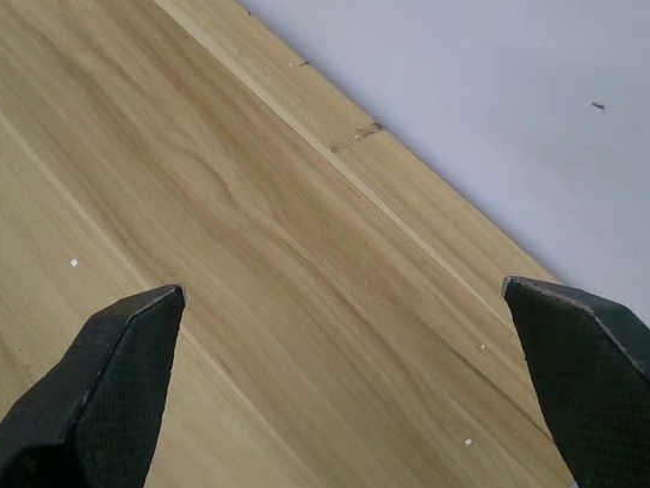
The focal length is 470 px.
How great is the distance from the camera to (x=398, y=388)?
0.759 ft

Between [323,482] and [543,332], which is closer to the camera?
[543,332]

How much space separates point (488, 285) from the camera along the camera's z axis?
10.59 inches

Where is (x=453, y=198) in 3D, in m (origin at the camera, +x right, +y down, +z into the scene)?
(0.079, -0.028, 0.292)

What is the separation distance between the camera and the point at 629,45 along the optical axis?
200 mm

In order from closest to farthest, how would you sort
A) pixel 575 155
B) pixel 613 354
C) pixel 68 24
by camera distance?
pixel 613 354 → pixel 575 155 → pixel 68 24

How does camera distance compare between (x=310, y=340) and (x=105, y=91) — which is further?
(x=105, y=91)

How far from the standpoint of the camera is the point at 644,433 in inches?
2.49

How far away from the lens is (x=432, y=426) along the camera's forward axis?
22.6 centimetres

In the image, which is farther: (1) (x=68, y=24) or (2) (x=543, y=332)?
(1) (x=68, y=24)

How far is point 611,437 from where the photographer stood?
2.72 inches

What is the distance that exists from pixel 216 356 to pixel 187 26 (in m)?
0.226

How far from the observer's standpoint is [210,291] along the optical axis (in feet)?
0.770

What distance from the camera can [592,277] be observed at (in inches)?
11.03

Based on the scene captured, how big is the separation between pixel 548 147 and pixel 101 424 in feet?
0.836

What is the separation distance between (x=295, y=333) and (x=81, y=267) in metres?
0.111

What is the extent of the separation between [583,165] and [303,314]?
0.164 metres

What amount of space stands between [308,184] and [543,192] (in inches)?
5.32

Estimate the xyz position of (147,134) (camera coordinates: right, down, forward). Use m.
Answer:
(-0.104, -0.064, 0.269)

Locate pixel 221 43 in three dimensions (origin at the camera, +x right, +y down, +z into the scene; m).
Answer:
(-0.070, -0.135, 0.313)

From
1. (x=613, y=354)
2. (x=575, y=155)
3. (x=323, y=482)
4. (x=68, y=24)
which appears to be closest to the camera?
(x=613, y=354)

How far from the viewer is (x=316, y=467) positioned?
20.8 centimetres
